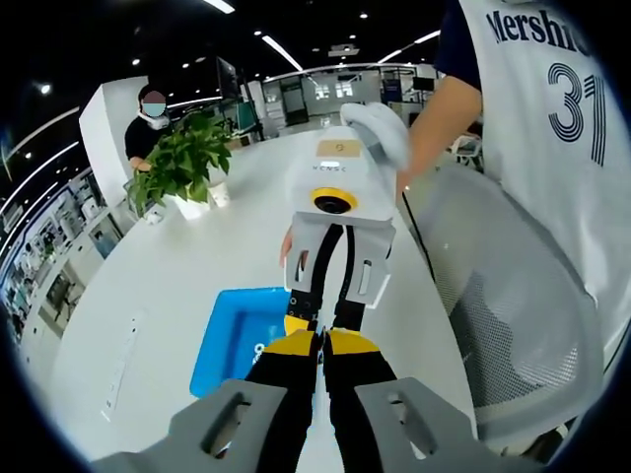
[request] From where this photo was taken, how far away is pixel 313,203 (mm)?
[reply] 127mm
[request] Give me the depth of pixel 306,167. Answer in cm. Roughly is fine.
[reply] 11cm
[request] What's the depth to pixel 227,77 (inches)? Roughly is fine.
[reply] 46in
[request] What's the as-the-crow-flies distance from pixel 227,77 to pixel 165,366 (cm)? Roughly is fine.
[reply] 182cm
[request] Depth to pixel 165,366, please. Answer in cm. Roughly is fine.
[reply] 23cm
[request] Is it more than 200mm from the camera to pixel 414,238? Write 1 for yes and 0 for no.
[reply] 1
